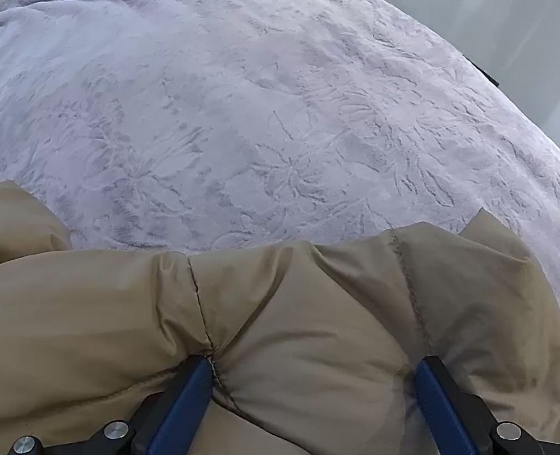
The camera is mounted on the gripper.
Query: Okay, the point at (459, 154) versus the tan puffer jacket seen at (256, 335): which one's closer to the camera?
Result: tan puffer jacket seen at (256, 335)
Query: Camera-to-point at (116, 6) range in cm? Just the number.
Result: 36.4
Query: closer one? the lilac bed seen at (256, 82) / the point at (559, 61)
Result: lilac bed seen at (256, 82)
